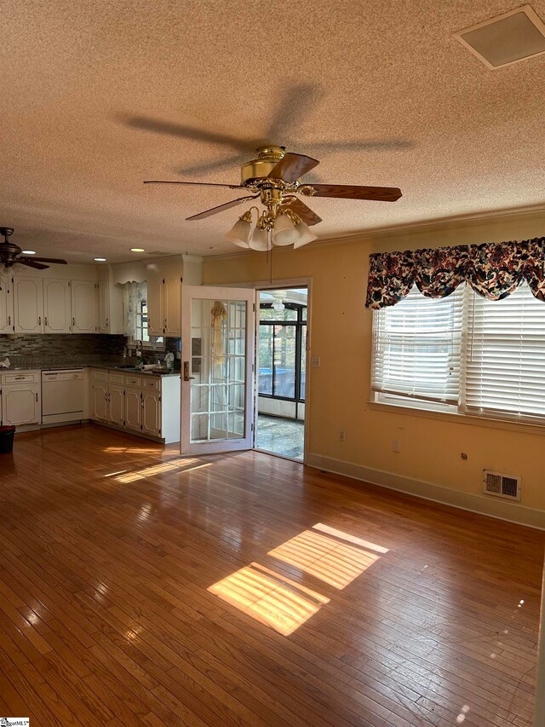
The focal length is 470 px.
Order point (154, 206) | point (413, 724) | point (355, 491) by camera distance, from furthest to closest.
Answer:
point (355, 491), point (154, 206), point (413, 724)

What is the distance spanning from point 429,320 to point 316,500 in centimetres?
193

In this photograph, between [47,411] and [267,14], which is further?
[47,411]

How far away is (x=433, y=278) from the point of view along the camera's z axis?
13.3ft

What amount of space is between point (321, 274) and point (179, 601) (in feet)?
11.4

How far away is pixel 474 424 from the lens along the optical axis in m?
3.99

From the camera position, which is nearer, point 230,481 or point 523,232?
point 523,232

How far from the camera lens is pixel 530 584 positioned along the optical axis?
2889 mm

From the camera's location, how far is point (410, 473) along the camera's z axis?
14.5 ft

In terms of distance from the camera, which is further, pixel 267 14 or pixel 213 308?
pixel 213 308

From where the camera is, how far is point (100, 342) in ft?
26.4

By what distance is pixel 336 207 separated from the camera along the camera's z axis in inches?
140

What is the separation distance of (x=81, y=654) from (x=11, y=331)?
18.6ft

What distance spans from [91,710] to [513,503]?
3332 millimetres

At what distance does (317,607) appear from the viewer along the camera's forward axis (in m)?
2.62

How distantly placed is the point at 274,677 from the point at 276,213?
87.4 inches

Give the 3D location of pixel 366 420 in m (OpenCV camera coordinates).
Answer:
(0.96, 0.58, 4.73)

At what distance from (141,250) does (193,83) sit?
173 inches

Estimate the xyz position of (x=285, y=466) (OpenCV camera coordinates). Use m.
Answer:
(0.15, 1.16, 5.23)

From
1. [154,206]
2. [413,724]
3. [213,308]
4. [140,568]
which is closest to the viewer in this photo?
[413,724]

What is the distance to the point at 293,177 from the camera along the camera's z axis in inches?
77.4

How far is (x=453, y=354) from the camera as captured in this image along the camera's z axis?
13.5ft

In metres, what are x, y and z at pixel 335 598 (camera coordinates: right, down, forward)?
(0.36, 1.37, 2.71)
